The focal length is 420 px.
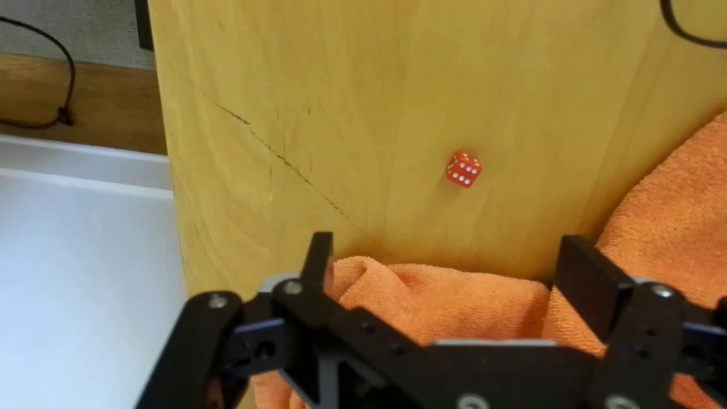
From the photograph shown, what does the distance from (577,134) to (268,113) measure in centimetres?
18.3

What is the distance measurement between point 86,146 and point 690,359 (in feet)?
4.389

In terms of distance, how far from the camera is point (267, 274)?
0.306 meters

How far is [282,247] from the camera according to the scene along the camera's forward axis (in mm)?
294

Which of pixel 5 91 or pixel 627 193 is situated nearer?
pixel 627 193

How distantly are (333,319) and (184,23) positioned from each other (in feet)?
0.685

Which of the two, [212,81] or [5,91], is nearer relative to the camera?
[212,81]

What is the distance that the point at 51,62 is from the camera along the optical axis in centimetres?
104.0

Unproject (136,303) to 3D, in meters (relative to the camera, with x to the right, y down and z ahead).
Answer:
(-0.379, 0.161, 0.688)

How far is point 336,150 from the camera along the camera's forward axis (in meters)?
0.259

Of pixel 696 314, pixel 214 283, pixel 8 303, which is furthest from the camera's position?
pixel 8 303

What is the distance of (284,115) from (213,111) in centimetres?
4.4

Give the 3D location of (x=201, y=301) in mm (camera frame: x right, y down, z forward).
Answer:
(-42, 24, 106)

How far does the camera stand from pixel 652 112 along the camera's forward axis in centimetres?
23.4

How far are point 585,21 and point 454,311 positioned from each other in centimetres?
18.1

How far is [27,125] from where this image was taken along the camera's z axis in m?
1.120

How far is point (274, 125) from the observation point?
0.254m

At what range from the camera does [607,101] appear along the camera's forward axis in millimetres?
233

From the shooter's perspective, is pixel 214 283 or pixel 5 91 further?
pixel 5 91

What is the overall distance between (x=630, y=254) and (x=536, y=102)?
0.336 feet

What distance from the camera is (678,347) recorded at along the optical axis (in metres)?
0.087

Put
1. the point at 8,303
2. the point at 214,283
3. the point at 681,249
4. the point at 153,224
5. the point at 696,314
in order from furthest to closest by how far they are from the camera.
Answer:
the point at 153,224
the point at 8,303
the point at 214,283
the point at 681,249
the point at 696,314

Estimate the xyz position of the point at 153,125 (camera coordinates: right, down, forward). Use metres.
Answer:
(-0.560, -0.211, 1.096)
